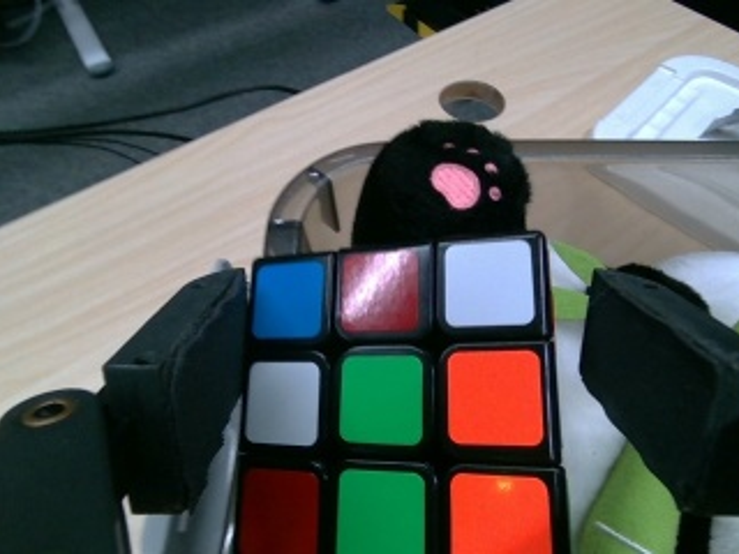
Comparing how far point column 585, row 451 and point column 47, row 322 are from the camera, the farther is point column 47, row 322.
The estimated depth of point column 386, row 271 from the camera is 9.4 cm.
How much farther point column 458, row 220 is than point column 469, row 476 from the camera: 5.0 cm.
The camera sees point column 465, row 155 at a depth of 13.4 cm.
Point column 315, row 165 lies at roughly 16.3 cm from the camera.
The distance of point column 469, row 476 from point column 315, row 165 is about 11.3 cm.
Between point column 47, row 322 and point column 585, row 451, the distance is 27.6 cm.
